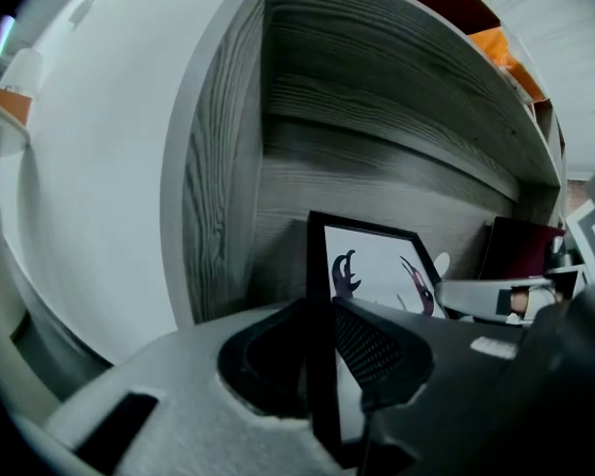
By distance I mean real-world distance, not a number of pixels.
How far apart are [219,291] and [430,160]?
0.29 m

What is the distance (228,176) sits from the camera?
0.290 ft

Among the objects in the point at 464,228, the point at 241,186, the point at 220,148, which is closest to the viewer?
the point at 220,148

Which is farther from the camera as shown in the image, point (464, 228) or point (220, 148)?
point (464, 228)

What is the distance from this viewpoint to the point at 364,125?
148 mm

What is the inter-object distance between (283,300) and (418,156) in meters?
0.28

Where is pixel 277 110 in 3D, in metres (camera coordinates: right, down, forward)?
(-0.024, -0.136, 0.143)

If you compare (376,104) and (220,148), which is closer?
(220,148)

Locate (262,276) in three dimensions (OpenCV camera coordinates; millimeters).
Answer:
(-45, 50, 205)

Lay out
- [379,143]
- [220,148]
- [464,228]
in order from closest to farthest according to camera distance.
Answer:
[220,148]
[379,143]
[464,228]

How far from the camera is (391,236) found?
0.499ft

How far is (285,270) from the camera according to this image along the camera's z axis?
20.4 centimetres

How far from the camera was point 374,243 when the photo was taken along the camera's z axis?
14.6cm

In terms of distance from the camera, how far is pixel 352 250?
0.459 feet

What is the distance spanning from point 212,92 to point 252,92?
5.7cm

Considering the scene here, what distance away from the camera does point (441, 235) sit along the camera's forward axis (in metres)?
0.20

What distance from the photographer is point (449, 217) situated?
7.69 inches

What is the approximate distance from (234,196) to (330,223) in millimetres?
88

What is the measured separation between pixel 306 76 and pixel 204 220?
0.596 ft

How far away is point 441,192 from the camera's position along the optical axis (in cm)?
18.4

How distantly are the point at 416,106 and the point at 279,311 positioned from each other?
255 millimetres

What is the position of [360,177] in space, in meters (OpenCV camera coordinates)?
(0.077, -0.073, 0.177)
